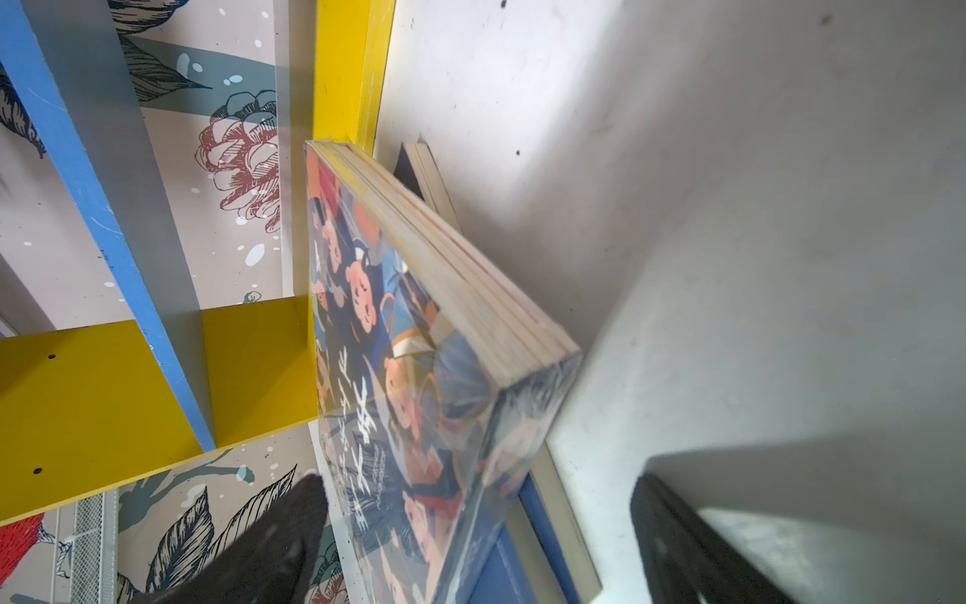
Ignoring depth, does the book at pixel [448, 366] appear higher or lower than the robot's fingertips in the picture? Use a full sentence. In the picture, the book at pixel [448, 366] appears higher than the robot's fingertips.
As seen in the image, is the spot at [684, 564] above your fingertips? No.
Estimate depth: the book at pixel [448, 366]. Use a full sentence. From the lens, the book at pixel [448, 366] is about 0.085 m away.
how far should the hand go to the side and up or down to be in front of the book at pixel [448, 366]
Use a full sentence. In the wrist camera view, aligning the jaws with the book at pixel [448, 366] takes a move of 0.007 m left and 0.035 m up.
